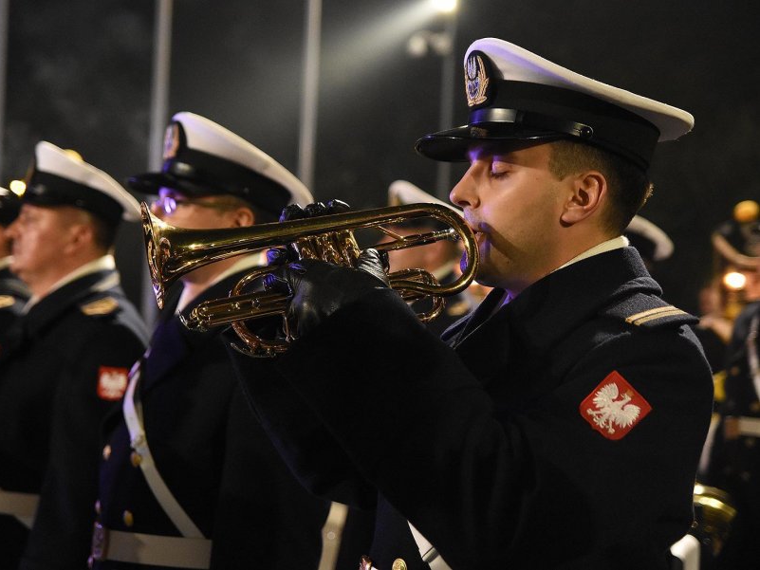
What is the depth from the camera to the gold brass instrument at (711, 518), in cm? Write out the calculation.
Opposite edges: (715, 487), (711, 554)
Actual size across the line of sight ≈ 19.7 cm
Size in the image = √((715 - 711)² + (554 - 487)²) = 67 px
Focal length ≈ 900 px
Depth = focal length · actual size / size in the image = 900 · 19.7 / 67 = 264.6 cm
